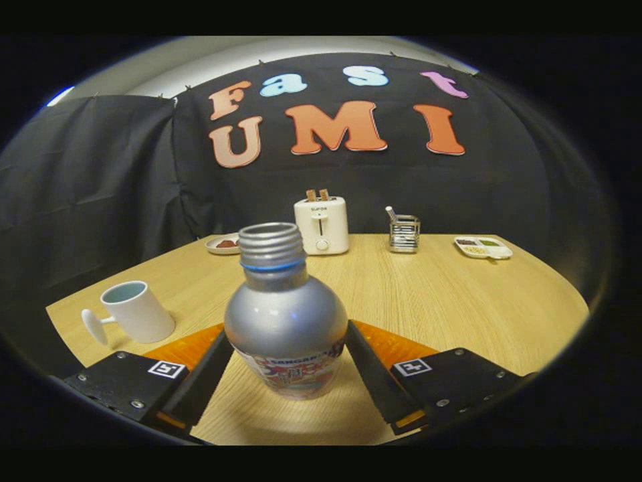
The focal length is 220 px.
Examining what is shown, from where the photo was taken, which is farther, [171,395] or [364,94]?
[364,94]

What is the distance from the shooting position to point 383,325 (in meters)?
0.258

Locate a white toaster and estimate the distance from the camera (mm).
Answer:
(322, 225), 542 mm

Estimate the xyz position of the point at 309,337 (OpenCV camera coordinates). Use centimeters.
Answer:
(-0.4, 5.1, 9.3)

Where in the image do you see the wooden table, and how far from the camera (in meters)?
(452,294), 0.304 meters

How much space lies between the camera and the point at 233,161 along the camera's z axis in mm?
818

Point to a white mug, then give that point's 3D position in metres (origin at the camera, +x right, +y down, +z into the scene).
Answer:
(138, 311), at (-0.217, 0.098, 0.182)

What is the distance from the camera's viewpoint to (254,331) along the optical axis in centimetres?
9.1

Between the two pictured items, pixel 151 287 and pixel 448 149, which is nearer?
pixel 151 287

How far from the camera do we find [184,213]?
811 millimetres

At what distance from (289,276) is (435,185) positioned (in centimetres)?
81.6

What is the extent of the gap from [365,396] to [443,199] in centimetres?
81.1

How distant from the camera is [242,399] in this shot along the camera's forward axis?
13.6 cm

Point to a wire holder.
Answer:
(404,233)

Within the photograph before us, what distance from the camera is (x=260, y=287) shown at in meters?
0.098

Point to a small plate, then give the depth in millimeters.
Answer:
(223, 244), 615 millimeters

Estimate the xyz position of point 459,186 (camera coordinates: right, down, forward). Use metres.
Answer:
(0.545, -0.242, 0.700)

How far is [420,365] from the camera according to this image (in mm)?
74

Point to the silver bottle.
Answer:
[285, 321]

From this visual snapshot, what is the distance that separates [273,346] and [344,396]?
4.80 inches

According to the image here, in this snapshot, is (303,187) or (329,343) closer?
(329,343)

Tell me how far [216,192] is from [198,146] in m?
0.272

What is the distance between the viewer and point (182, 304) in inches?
12.33
